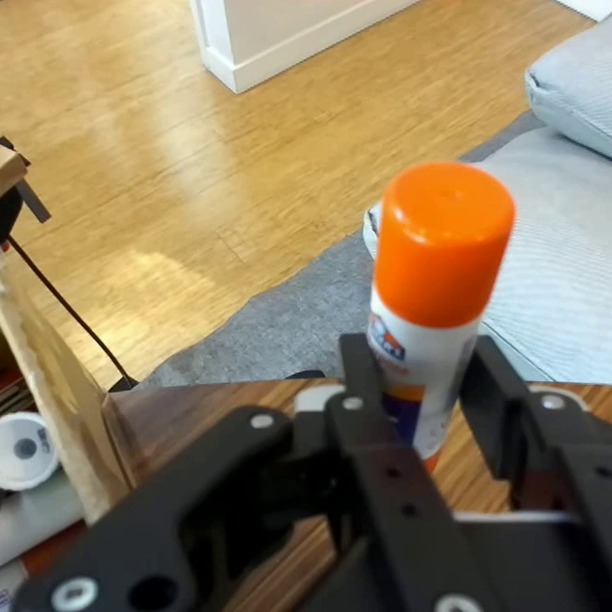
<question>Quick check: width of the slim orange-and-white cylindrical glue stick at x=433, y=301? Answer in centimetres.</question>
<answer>Approximately 2.6 centimetres.</answer>
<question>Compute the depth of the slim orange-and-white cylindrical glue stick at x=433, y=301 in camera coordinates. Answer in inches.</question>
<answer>Looks like 5.2 inches.</answer>
